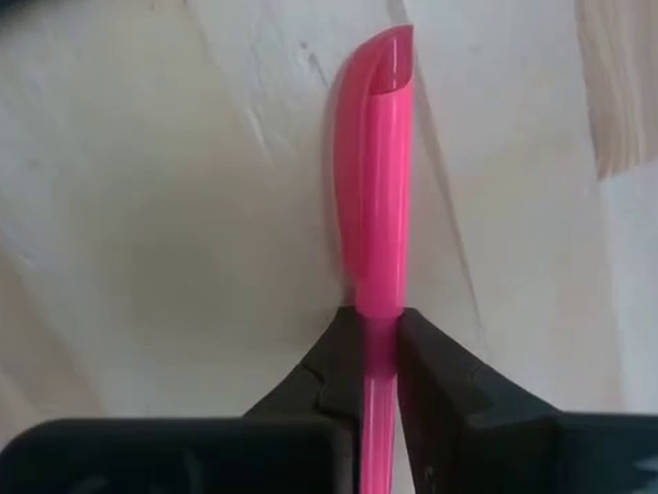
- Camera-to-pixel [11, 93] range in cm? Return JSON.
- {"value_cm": 7.6}
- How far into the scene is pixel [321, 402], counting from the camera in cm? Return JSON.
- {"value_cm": 6.2}
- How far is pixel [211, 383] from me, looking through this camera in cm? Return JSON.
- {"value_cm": 9.8}
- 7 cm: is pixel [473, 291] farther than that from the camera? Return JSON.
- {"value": true}
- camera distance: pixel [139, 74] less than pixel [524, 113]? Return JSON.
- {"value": true}
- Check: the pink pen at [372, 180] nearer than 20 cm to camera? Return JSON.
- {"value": true}
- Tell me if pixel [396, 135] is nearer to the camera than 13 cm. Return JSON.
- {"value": true}
